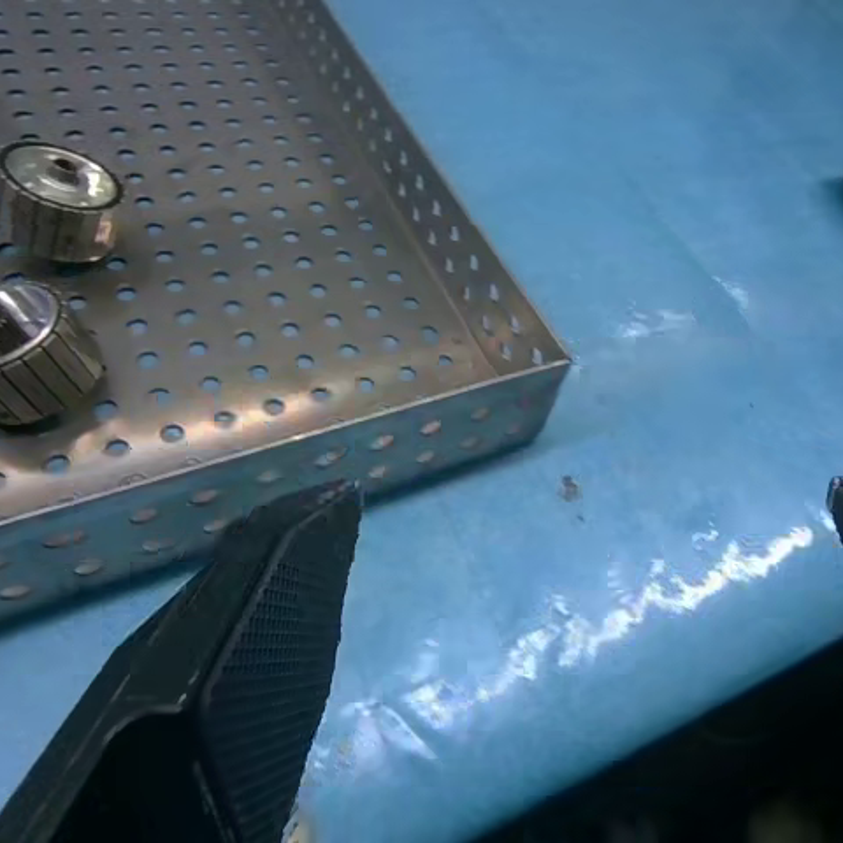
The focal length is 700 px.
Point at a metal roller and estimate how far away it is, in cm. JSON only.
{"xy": [28, 359], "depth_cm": 17.4}
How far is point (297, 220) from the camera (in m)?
0.254
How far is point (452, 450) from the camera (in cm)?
20.9
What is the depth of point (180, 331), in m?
0.217
